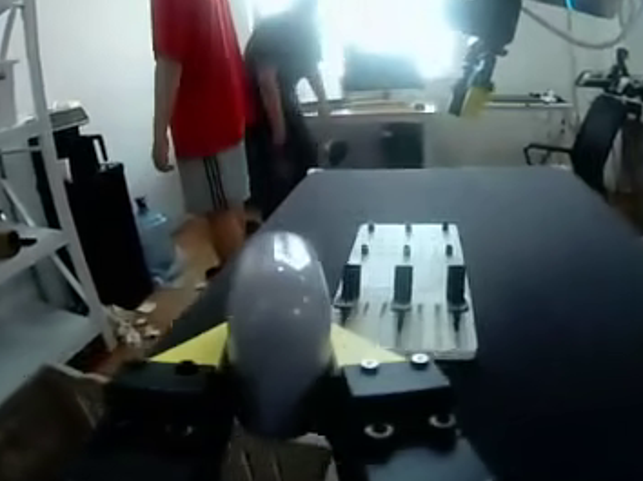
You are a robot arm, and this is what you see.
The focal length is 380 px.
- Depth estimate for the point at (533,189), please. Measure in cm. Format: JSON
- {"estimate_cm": 71.4}
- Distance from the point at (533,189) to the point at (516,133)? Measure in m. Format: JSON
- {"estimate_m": 2.021}
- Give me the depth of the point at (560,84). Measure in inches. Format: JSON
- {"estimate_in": 97.2}
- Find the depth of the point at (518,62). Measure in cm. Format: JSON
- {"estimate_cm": 250.1}
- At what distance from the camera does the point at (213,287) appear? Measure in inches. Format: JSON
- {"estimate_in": 19.5}
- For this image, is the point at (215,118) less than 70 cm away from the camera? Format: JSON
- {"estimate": false}
